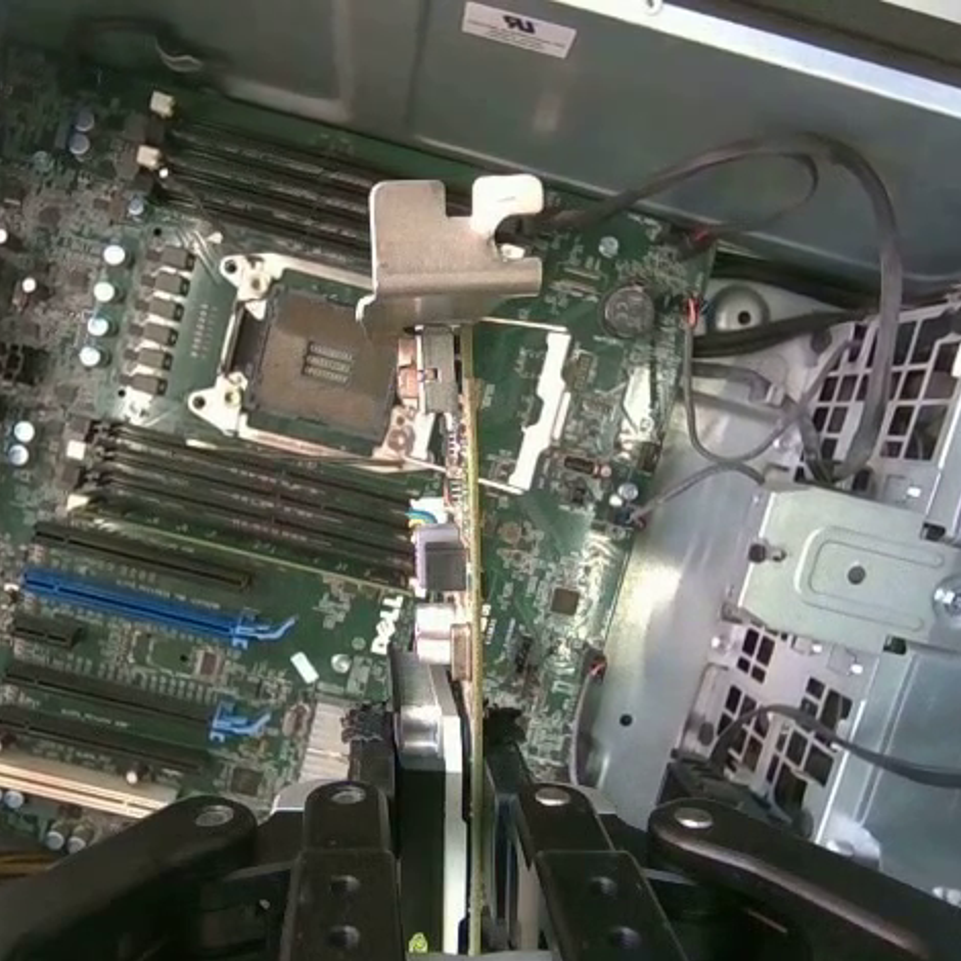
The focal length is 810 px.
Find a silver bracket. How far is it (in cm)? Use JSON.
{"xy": [845, 573], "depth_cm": 26.3}
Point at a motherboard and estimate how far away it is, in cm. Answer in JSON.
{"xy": [205, 485], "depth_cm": 33.1}
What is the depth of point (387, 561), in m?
0.335
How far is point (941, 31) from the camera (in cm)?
17.8
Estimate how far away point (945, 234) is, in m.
0.276
